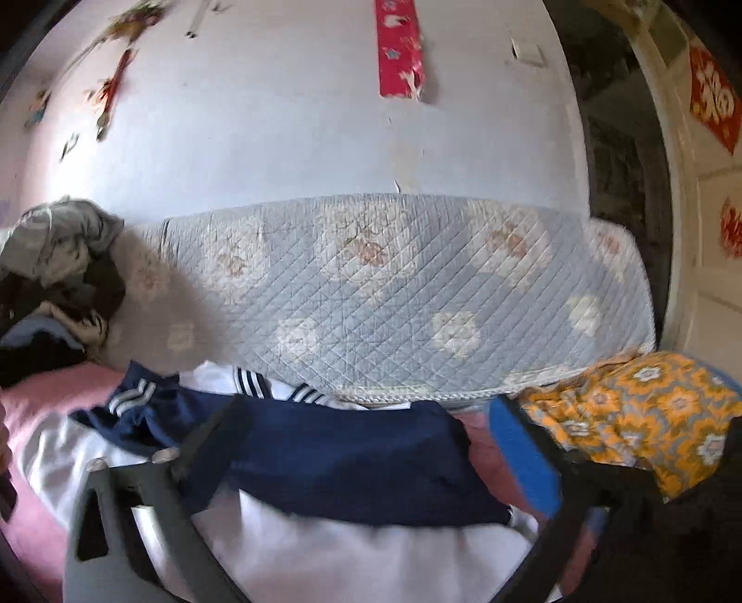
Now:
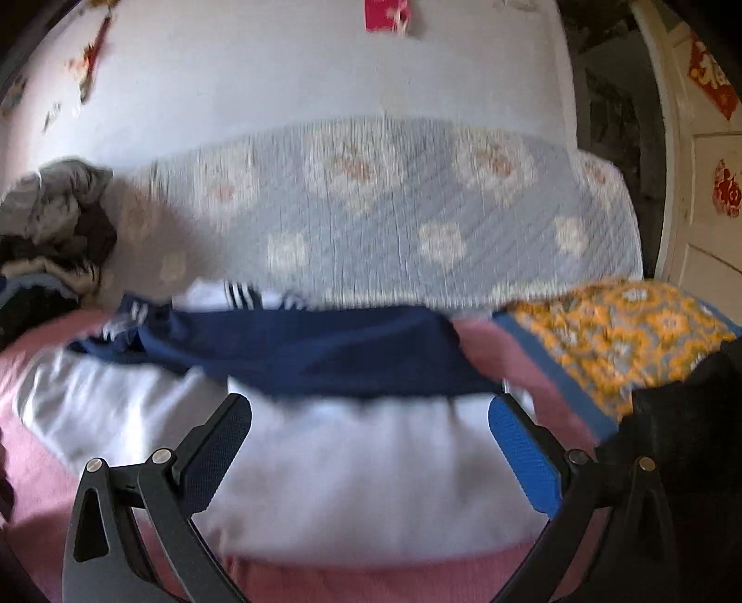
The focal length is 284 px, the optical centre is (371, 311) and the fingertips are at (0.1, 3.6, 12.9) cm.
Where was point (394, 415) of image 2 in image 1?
[403, 543]
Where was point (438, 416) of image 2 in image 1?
[446, 546]
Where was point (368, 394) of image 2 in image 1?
[378, 524]
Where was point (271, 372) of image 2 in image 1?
[282, 484]
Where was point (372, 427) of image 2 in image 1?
[382, 554]
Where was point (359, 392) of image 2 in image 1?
[369, 521]
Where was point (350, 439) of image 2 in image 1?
[361, 565]
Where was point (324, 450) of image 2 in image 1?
[337, 572]
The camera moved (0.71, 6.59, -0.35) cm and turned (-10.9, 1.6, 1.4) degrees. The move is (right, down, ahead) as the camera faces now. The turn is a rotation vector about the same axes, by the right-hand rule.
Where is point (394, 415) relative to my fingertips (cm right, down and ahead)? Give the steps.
In image 1: (403, 543)
Lens distortion: too large to triangulate
Estimated depth ≈ 19.4 cm
Right of the camera ≈ 1.7 cm
Down from the camera ≈ 7.4 cm
From the fingertips = (right, down, depth) − fingertips = (1.7, 7.4, 19.4) − (0.1, 3.6, 12.9) = (1.6, 3.8, 6.5) cm
Between the fingers? no
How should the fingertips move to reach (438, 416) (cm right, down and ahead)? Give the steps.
In image 1: (446, 546)
Lens distortion: too large to triangulate
Estimated depth ≈ 18.5 cm
Right of the camera ≈ 4.7 cm
Down from the camera ≈ 7.3 cm
From the fingertips = (right, down, depth) − fingertips = (4.7, 7.3, 18.5) − (0.1, 3.6, 12.9) = (4.6, 3.7, 5.6) cm
Between the fingers? no
